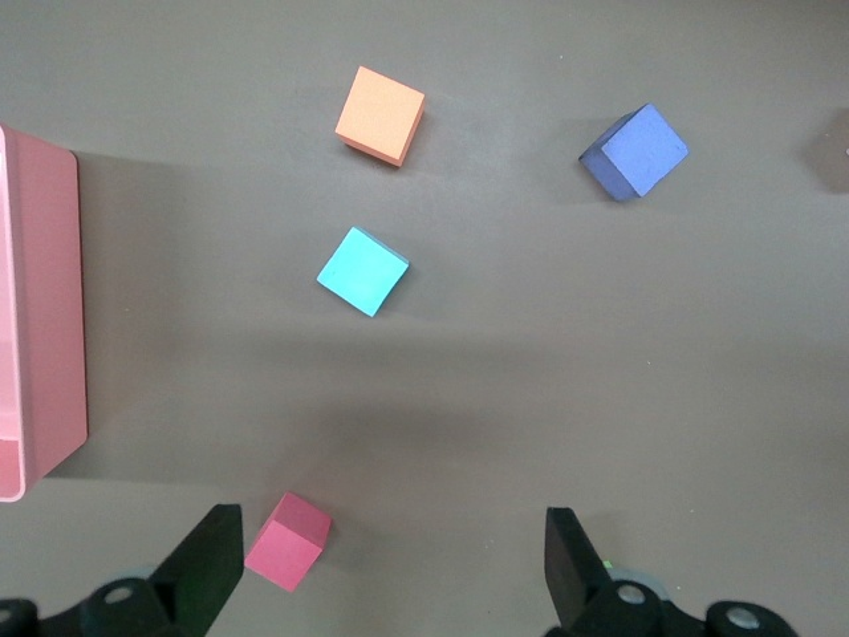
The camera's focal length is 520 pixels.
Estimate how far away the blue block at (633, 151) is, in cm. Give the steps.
Physical span ≈ 6.3 cm
Edge pixels: (612, 127), (658, 180)
Apparent span = sqrt((658 - 612)^2 + (180 - 127)^2) = 70 px
Depth = focal length * physical span / apparent span = 520 * 6.3 / 70 = 46.8 cm
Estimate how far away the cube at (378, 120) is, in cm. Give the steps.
Physical span ≈ 6.4 cm
Edge pixels: (366, 152), (394, 81)
Apparent span = sqrt((394 - 366)^2 + (152 - 81)^2) = 76 px
Depth = focal length * physical span / apparent span = 520 * 6.4 / 76 = 43.8 cm
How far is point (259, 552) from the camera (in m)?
0.51
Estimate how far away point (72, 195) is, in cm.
49.2
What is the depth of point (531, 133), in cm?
50.8
